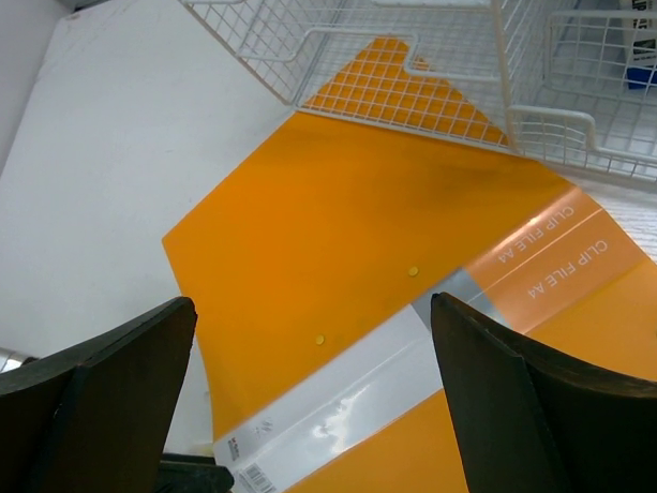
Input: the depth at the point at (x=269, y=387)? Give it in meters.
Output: 0.341 m
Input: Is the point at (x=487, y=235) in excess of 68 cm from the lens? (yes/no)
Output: No
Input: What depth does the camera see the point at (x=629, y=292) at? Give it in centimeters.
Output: 24.4 cm
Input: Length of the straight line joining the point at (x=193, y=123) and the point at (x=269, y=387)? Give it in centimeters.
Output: 31.1 cm
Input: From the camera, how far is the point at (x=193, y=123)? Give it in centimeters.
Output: 48.4 cm
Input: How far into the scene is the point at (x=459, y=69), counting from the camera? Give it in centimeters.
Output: 34.2 cm
